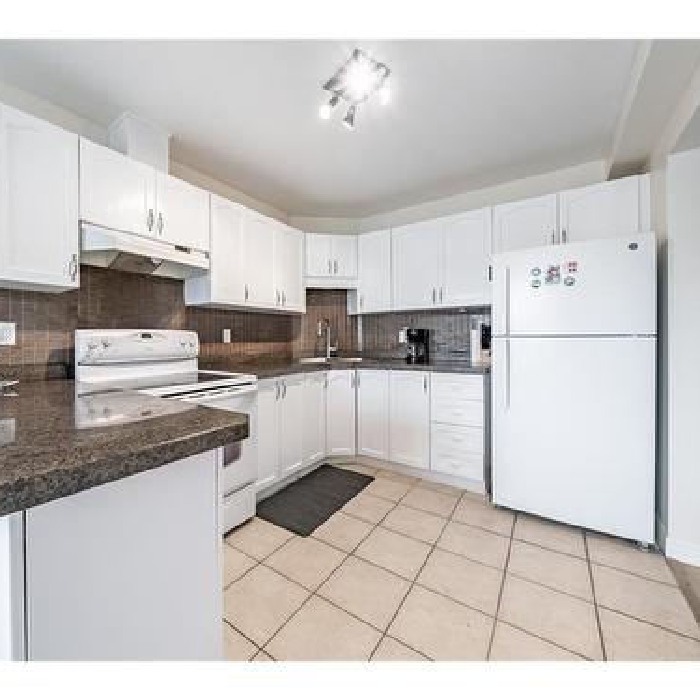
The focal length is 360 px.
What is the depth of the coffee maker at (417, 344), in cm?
317.8
